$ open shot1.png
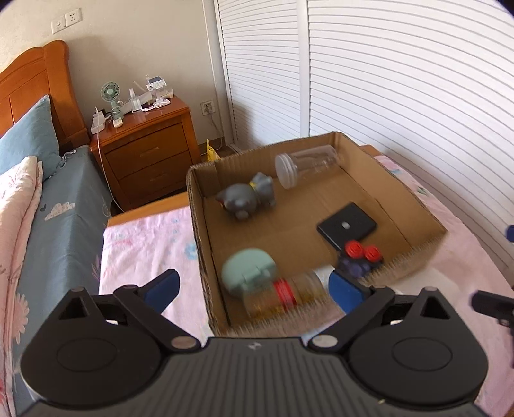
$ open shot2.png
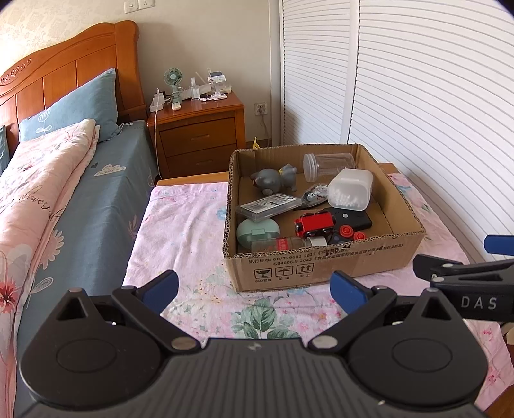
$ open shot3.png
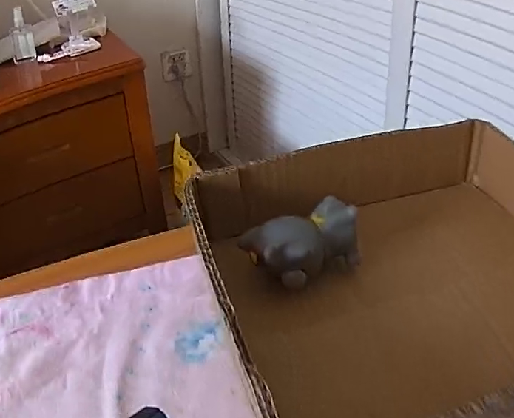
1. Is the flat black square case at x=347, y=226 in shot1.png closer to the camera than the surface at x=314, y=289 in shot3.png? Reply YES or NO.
YES
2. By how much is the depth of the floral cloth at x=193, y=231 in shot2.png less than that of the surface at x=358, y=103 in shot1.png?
165 millimeters
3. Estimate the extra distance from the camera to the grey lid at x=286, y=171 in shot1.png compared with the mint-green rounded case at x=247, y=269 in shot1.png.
96 millimeters
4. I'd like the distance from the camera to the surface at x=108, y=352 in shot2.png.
48 millimeters
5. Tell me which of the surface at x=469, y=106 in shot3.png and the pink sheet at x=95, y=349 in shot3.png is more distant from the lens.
the surface at x=469, y=106 in shot3.png
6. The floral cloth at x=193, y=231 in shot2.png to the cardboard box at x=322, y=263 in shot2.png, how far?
215 millimeters
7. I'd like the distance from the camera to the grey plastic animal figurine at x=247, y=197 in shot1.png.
300 millimeters
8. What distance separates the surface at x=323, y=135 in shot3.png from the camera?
1190 millimeters
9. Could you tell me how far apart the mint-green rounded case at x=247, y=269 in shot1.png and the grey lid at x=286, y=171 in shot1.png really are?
162 millimeters
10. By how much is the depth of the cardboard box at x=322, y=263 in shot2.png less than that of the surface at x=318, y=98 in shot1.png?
409 millimeters
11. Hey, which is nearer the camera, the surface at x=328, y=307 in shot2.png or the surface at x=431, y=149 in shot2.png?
the surface at x=328, y=307 in shot2.png
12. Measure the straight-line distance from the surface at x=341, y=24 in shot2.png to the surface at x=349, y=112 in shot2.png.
351 millimeters
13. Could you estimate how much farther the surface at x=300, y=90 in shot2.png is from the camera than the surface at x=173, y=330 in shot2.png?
1087 millimeters
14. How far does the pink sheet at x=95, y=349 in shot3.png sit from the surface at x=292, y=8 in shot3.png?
970 millimeters
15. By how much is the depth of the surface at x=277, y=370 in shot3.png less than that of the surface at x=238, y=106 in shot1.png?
981 millimeters
